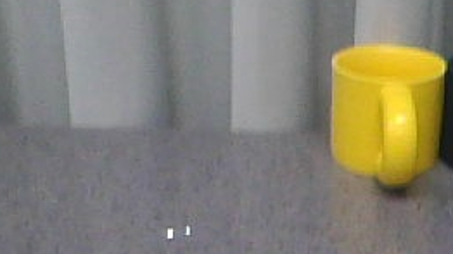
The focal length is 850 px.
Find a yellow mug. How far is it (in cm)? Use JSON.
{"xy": [388, 85], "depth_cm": 61.4}
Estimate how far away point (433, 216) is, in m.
0.593
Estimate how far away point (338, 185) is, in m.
0.634
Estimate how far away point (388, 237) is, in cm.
56.4
